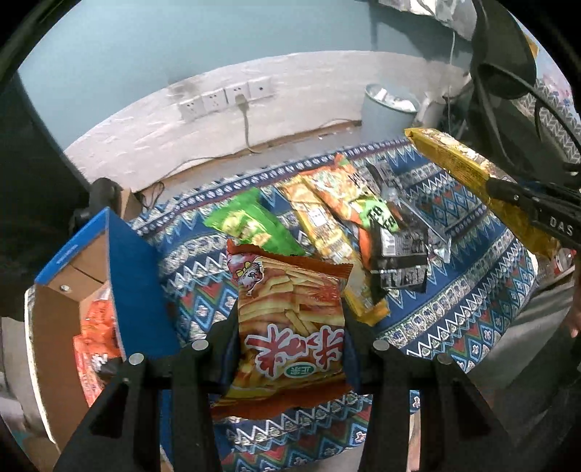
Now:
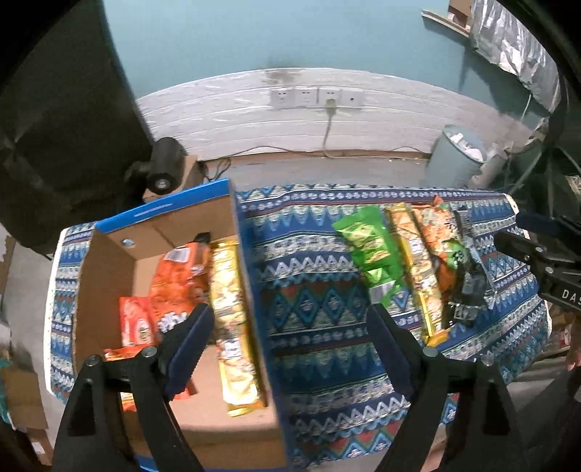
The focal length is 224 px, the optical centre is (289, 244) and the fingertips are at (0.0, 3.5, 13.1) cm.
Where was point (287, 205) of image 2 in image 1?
[178, 215]
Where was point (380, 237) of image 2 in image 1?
[254, 220]
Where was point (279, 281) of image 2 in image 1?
[178, 292]
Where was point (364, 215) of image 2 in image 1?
[241, 201]
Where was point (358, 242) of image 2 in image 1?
[233, 232]
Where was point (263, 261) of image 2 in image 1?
[164, 276]
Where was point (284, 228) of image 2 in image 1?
[177, 238]
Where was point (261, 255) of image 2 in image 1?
[163, 270]
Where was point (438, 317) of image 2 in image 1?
[365, 292]
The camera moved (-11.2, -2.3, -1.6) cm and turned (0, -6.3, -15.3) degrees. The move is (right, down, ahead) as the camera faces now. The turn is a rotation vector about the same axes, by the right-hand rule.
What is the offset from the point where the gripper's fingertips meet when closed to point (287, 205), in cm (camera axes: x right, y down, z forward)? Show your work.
Match in image 1: (178, 215)
Lens distortion: too large to triangulate
Estimated depth ≈ 33.3 cm
Right of the camera = (x - centre x) × depth / focal length = (287 - 289) × 33.3 / 224 = -0.3 cm
Down from the camera = (y - centre y) × depth / focal length = (205 - 244) × 33.3 / 224 = -5.8 cm
From the fingertips = (right, down, depth) - fingertips = (-0.3, -5.8, 33.3) - (0.0, 3.5, 13.1) = (-0.3, -9.3, 20.2) cm
Between the fingers? no
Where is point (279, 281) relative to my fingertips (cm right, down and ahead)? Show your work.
Match in image 1: (178, 292)
Lens distortion: too large to triangulate
Estimated depth ≈ 29.0 cm
Right of the camera = (x - centre x) × depth / focal length = (279 - 289) × 29.0 / 224 = -1.3 cm
Down from the camera = (y - centre y) × depth / focal length = (281 - 244) × 29.0 / 224 = 4.8 cm
From the fingertips = (right, down, depth) - fingertips = (-1.3, 4.8, 29.0) - (0.0, 3.5, 13.1) = (-1.3, 1.3, 15.9) cm
Between the fingers? no
